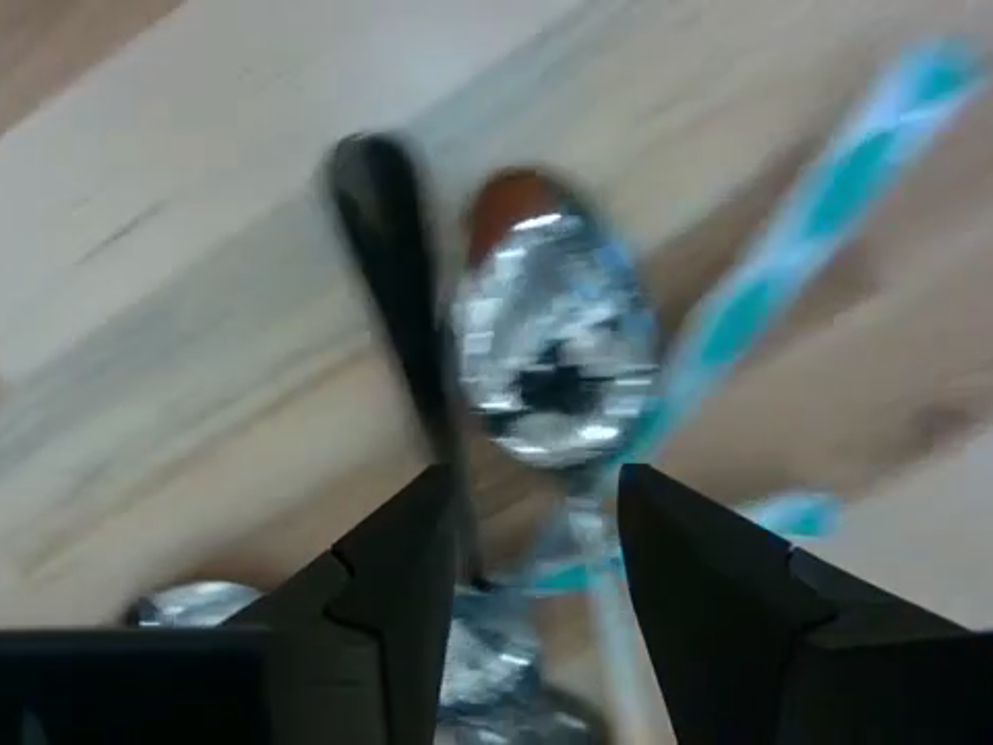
Question: Which direction, left or right, aligns the end effector with the dark handle at pixel [398, 292]?
Answer: left

Question: Aligning with the shiny spoon bowl at pixel [553, 369]. Lateral correction? Vertical correction? Report lengths in cm. Digits only. Use signs: + is right and up.
Answer: (+0.6, +0.9)

Question: Give me the depth of the dark handle at pixel [398, 292]. Report lengths in cm. Digits only.
Answer: 14.2

Question: What's the remaining forward stroke to the shiny spoon bowl at pixel [553, 369]? Report lengths in cm. Digits only.
Answer: 3.6

Question: The dark handle at pixel [398, 292] relative to the end effector axis, up/down, as seen from the wrist camera? Report lengths in cm. Digits only. Positive means up.
Answer: +2.4

